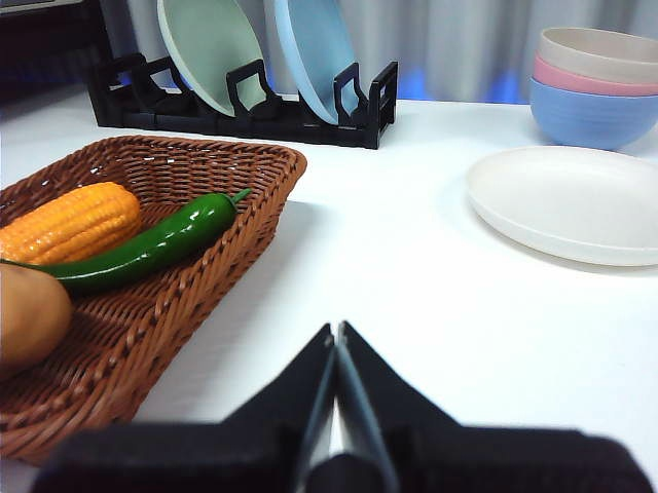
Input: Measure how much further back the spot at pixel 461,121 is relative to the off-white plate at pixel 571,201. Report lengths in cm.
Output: 22.0 cm.
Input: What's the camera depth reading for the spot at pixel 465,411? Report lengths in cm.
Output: 23.9 cm.
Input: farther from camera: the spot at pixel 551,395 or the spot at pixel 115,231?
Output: The spot at pixel 115,231.
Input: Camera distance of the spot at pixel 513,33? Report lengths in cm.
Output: 67.5 cm.
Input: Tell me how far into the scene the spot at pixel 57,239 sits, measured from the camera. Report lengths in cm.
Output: 29.1 cm.
